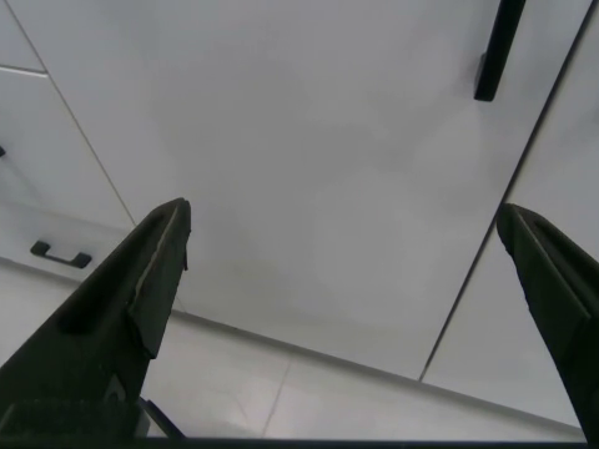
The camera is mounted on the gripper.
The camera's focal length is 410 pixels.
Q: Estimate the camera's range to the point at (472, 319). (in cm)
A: The depth is 42.0 cm.
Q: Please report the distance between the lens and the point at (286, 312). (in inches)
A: Roughly 22.7 in.
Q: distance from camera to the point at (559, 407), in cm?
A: Close to 49.8 cm.
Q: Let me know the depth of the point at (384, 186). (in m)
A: Roughly 0.330 m.
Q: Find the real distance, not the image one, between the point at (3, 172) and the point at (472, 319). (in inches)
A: It's about 23.3 in.
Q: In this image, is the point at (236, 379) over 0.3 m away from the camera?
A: Yes.
